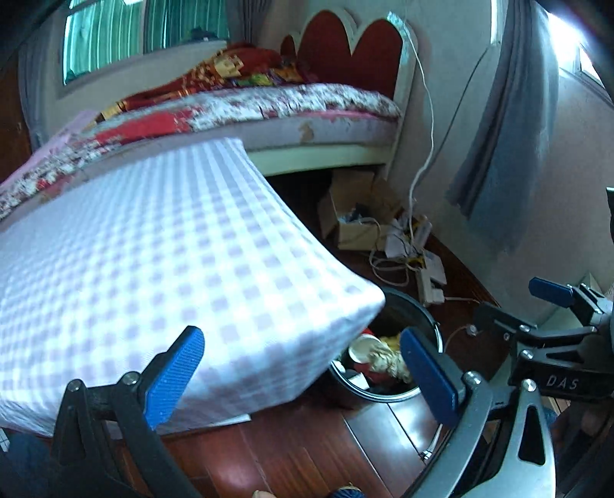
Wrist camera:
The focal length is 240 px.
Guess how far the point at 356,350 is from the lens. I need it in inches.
18.8
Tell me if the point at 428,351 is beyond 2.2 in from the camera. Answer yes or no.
Yes.
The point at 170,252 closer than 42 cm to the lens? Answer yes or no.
Yes.
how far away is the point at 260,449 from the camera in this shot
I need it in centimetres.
41.0
